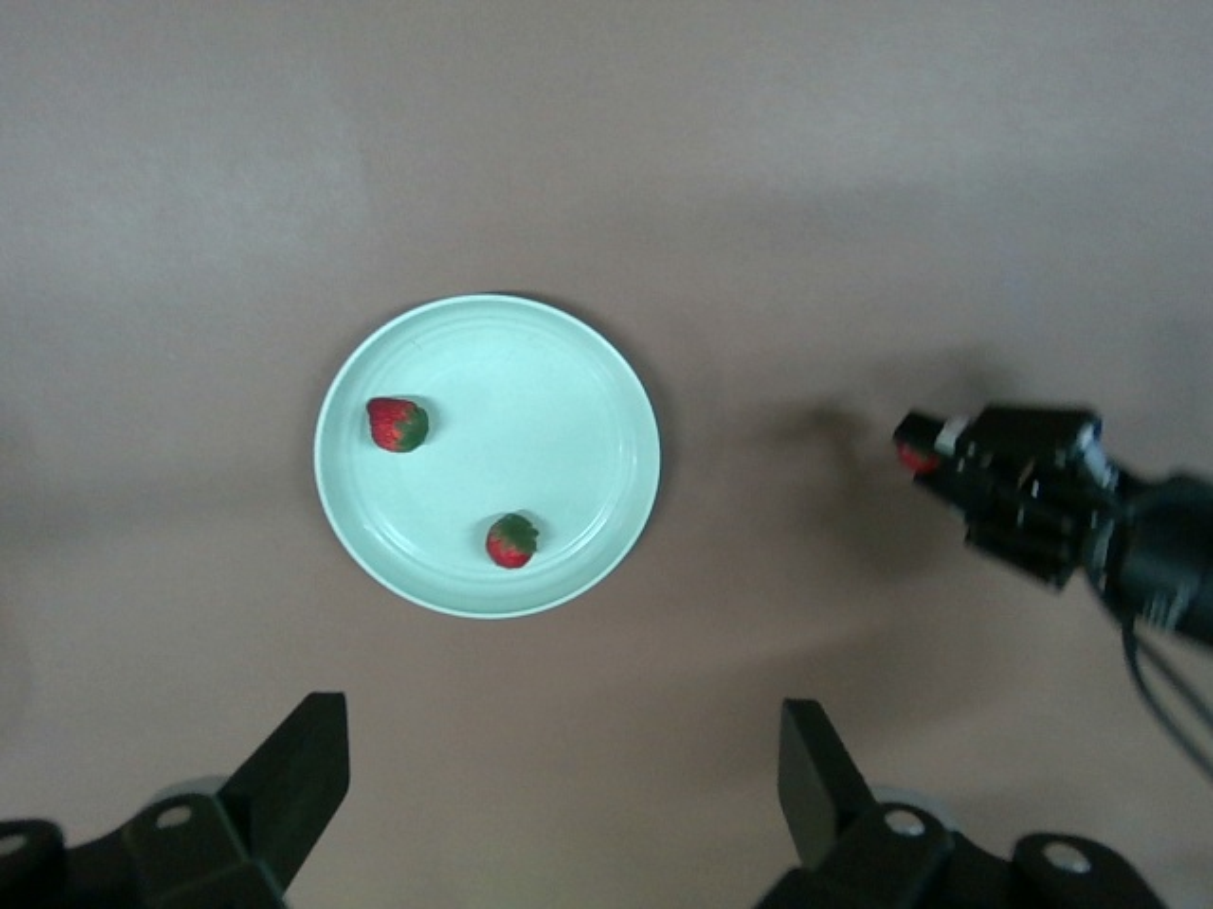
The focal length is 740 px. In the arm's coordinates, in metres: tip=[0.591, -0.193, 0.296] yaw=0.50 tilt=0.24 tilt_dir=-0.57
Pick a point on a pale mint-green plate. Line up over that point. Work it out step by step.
Pale mint-green plate: at (541, 415)
Going straight down, the gripper lands at: (538, 424)
Gap right in the image ≈ 0.002 m
Gap up in the image ≈ 0.004 m
Image right, in the arm's axes = (cos(yaw), sin(yaw)) = (cos(0.50), sin(0.50)) = (0.878, 0.479)
Image up, in the arm's axes = (-sin(yaw), cos(yaw)) = (-0.479, 0.878)
Move = gap right × image right + gap up × image up = 0.002 × (0.878, 0.479) + 0.004 × (-0.479, 0.878) = (0.000, 0.004) m
Goal = tip + move = (0.591, -0.193) + (0.000, 0.004) = (0.591, -0.189) m
Length of the move = √(0.000² + 0.004²) = 0.004 m
Already lined up (within 0.02 m)? 0.004 < 0.02, so yes
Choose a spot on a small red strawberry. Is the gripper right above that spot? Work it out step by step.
Small red strawberry: at (398, 417)
Going straight down, the gripper lands at: (538, 424)
Gap right in the image ≈ -0.077 m
Gap up in the image ≈ 0.014 m
Image right, in the arm's axes = (cos(yaw), sin(yaw)) = (cos(0.50), sin(0.50)) = (0.878, 0.479)
Image up, in the arm's axes = (-sin(yaw), cos(yaw)) = (-0.479, 0.878)
Move = gap right × image right + gap up × image up = -0.077 × (0.878, 0.479) + 0.014 × (-0.479, 0.878) = (-0.074, -0.025) m
Goal = tip + move = (0.591, -0.193) + (-0.074, -0.025) = (0.517, -0.218) m
Length of the move = √((-0.074)² + (-0.025)²) = 0.078 m
Lined up (within 0.02 m)? 0.078 ≥ 0.02, so no
